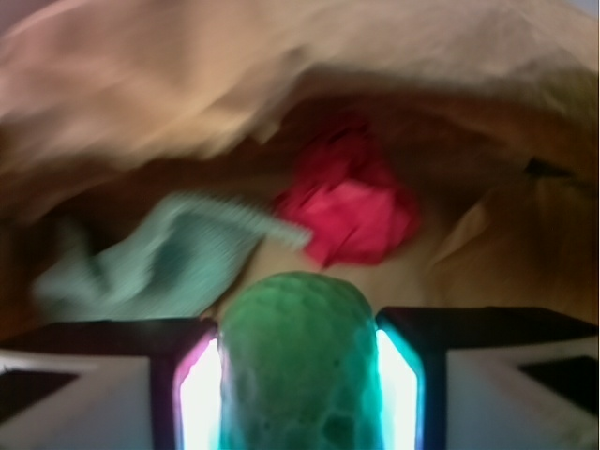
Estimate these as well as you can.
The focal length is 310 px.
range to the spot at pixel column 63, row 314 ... 6 inches.
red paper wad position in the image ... column 351, row 211
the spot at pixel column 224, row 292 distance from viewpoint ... 5 inches.
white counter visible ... No.
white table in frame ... No.
